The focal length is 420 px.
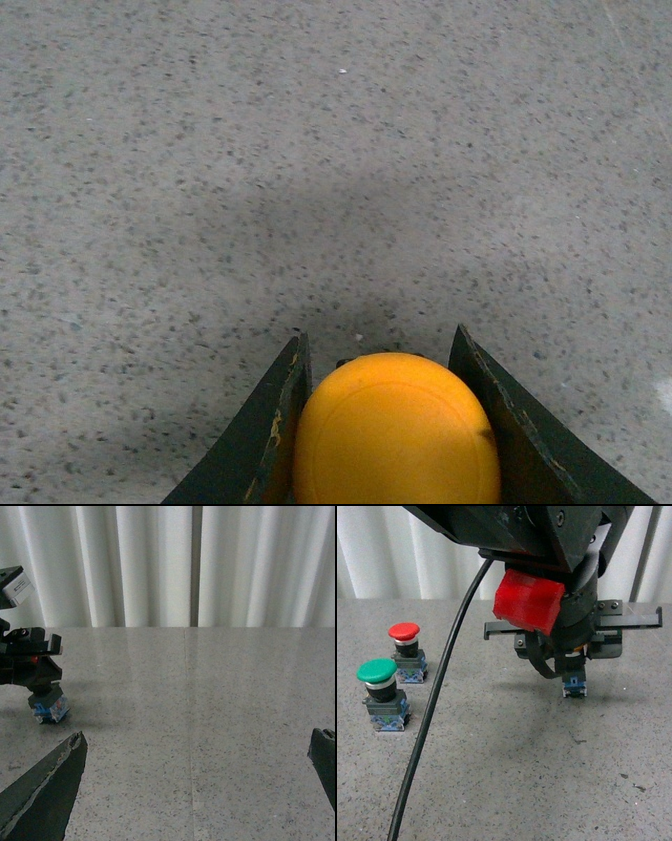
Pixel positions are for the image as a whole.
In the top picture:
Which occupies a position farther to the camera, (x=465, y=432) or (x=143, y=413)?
(x=143, y=413)

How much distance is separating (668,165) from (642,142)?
0.64 inches

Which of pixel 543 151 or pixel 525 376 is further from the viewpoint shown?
pixel 543 151

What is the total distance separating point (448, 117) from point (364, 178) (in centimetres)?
5.3

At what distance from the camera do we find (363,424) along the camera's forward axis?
0.245ft

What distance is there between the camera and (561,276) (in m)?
0.174

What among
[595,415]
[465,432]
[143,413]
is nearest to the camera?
[465,432]

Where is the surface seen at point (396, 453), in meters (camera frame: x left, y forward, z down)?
(-0.011, 0.072, 0.034)

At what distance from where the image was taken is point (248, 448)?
0.212 feet

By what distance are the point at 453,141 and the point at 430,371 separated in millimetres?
135

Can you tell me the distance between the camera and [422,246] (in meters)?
0.169

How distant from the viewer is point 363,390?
7.7cm

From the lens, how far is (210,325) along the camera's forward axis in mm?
148

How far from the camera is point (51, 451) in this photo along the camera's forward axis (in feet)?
0.421

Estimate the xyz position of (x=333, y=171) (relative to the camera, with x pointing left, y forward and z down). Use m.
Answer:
(0.001, 0.174, -0.036)

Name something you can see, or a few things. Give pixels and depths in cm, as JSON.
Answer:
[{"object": "yellow-orange cap", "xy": [394, 429], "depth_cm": 7.4}]

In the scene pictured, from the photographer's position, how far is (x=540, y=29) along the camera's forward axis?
218 millimetres

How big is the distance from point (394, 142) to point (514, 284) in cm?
7.8
